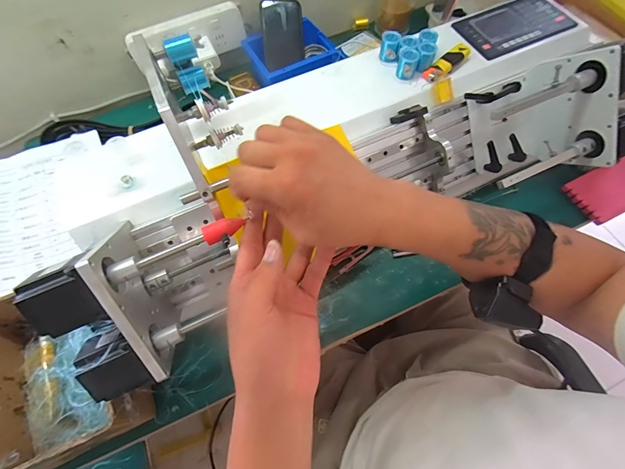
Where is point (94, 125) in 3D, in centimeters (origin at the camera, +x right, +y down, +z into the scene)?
(-37.8, -19.0, 55.3)

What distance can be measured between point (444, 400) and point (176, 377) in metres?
0.337

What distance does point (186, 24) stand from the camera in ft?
1.786

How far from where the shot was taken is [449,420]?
1.115ft

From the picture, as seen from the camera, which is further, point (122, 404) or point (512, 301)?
point (122, 404)

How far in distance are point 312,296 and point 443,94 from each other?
0.331 metres

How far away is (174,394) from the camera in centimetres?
40.3

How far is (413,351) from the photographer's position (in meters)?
0.574

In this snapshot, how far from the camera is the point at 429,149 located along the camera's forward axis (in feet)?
1.419

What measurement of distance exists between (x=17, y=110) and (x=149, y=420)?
59.2cm

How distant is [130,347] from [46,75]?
54.5 cm

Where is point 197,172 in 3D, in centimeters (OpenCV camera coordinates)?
(-10.9, -5.8, 30.3)

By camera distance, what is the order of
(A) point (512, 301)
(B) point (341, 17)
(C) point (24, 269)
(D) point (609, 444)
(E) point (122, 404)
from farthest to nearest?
(B) point (341, 17)
(C) point (24, 269)
(E) point (122, 404)
(A) point (512, 301)
(D) point (609, 444)

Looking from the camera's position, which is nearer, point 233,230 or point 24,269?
point 233,230

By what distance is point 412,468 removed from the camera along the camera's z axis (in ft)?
1.000

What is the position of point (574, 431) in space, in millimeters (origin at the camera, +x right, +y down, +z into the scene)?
(195, 147, 237)

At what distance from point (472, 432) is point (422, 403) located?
105 mm

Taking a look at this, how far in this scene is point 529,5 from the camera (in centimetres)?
44.8

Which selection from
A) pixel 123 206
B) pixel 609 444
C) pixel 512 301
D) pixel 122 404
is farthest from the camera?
pixel 123 206

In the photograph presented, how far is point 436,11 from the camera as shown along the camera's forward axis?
0.551 metres

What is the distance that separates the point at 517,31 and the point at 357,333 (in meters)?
0.472

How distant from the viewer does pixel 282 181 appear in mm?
255

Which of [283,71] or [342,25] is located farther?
[342,25]
